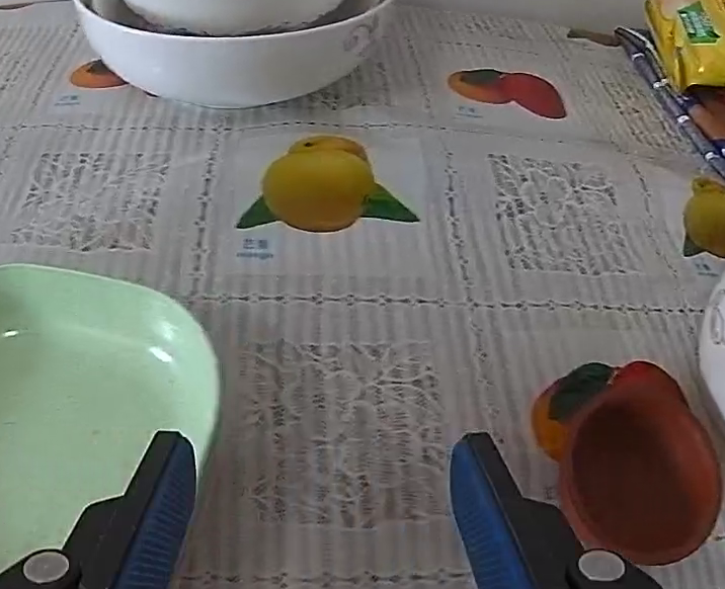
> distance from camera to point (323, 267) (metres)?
approximately 0.284 m
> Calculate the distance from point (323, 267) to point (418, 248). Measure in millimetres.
approximately 48 mm
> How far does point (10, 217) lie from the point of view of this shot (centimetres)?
approximately 27.8 cm
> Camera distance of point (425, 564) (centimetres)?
approximately 20.8 cm
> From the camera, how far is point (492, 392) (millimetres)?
approximately 255 mm
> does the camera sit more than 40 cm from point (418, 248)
nope
